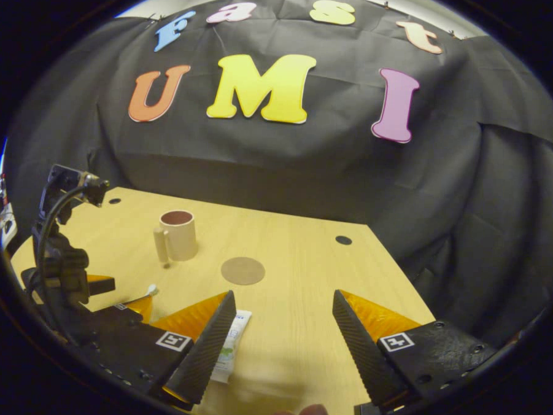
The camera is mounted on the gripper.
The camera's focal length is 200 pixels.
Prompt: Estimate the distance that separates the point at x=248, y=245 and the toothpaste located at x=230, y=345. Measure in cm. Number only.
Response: 29.2

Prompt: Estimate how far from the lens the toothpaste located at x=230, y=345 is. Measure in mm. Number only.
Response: 203

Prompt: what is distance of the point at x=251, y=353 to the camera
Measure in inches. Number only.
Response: 8.1

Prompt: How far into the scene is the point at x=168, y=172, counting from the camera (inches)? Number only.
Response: 25.6

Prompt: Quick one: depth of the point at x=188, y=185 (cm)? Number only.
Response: 66.4

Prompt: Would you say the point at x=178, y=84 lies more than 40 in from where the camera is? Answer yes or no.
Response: No

